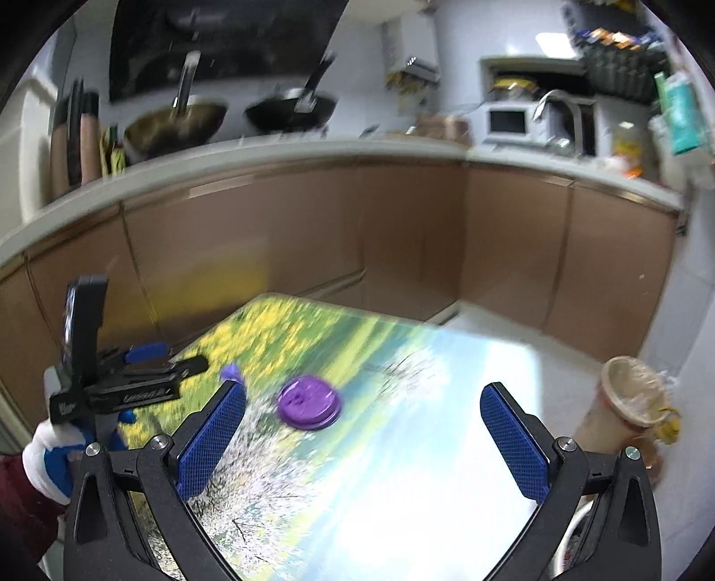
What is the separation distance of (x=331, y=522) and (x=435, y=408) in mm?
188

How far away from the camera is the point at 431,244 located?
3.258 feet

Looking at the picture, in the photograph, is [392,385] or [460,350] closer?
[392,385]

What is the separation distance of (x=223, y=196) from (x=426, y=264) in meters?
0.760

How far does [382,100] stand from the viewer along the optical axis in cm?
123.6

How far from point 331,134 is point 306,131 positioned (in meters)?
0.451

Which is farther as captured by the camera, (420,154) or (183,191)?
(420,154)

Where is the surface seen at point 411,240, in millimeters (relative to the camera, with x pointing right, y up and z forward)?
(165, 219, 913)

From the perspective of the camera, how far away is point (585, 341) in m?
0.835

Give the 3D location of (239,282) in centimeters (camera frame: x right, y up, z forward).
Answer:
(-27.7, 4.9, 57.0)

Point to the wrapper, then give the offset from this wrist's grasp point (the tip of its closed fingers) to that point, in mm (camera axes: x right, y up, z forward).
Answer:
(230, 372), offset (-191, -61, 225)

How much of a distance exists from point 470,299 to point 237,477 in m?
1.216

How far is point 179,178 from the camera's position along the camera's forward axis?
0.396m

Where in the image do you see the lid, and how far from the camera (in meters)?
(309, 402), 0.321 meters

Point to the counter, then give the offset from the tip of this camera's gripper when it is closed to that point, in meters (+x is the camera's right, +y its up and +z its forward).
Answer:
(482, 358), offset (0.182, -0.047, 0.263)

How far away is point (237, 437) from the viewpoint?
29.0 cm

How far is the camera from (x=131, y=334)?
16.65 inches

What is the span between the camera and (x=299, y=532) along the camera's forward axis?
18.9 centimetres

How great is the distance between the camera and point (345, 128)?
118.4 centimetres

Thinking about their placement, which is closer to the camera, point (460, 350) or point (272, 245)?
point (460, 350)
